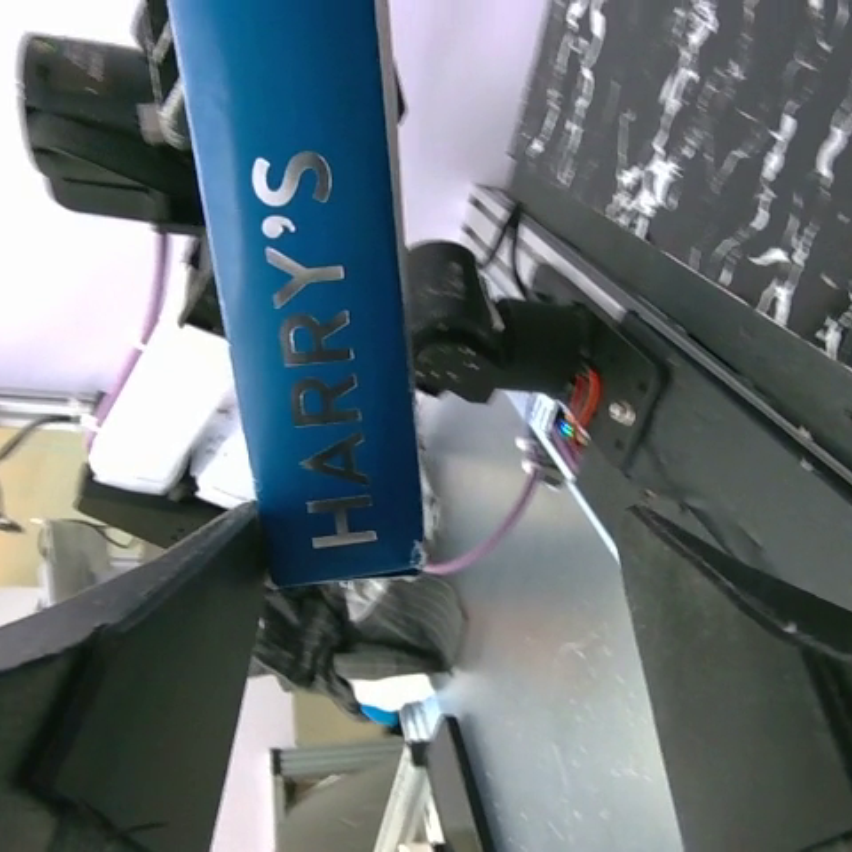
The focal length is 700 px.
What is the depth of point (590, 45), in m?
0.511
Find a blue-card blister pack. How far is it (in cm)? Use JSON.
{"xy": [288, 80], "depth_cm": 10.5}
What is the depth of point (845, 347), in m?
0.287
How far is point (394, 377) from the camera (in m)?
0.124
